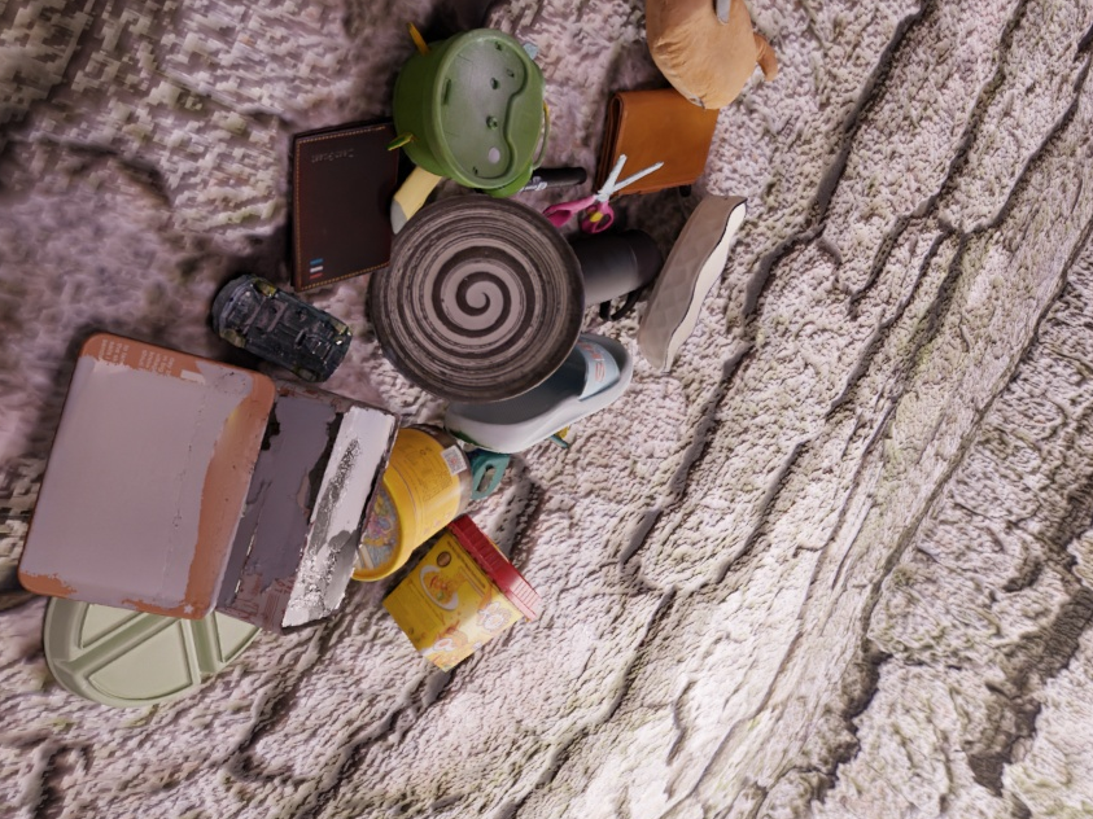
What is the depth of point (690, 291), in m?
1.236
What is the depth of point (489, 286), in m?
0.975
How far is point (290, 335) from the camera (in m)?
0.875
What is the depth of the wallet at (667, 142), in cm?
114.9
